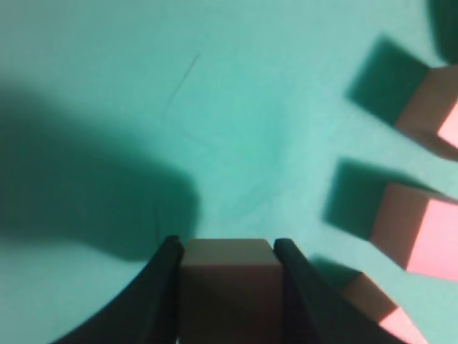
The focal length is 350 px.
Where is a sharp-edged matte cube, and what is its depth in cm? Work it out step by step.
Position in the image: (231, 304)
Edge pixels: (180, 291), (281, 291)
Size in the image = 281 − 180 = 101 px
Physical size ≈ 2.8 cm
Depth = focal length × physical size ÷ size in the image = 350 × 2.8 ÷ 101 = 9.7 cm
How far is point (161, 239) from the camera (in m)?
0.157
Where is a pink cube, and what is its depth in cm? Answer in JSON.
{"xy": [416, 226], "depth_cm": 13.9}
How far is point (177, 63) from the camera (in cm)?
14.6
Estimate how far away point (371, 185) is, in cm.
16.3
